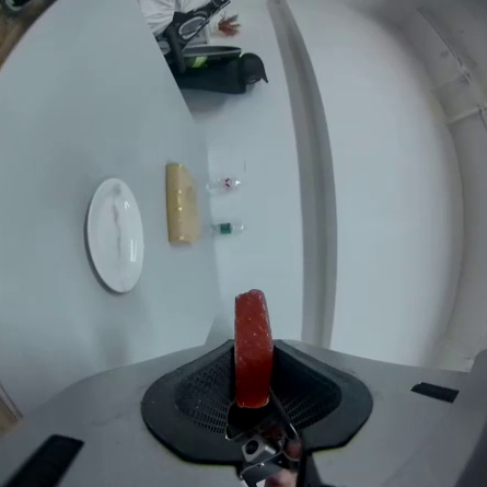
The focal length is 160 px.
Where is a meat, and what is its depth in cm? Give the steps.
Pixel: (252, 344)
Opposite edges: (234, 349), (273, 349)
Apparent size = 273 - 234 = 39 px
True size: about 2.1 cm
Depth = focal length * true size / apparent size = 160 * 2.1 / 39 = 8.6 cm
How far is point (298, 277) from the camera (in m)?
1.048
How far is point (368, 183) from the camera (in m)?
0.822
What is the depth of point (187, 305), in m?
0.502
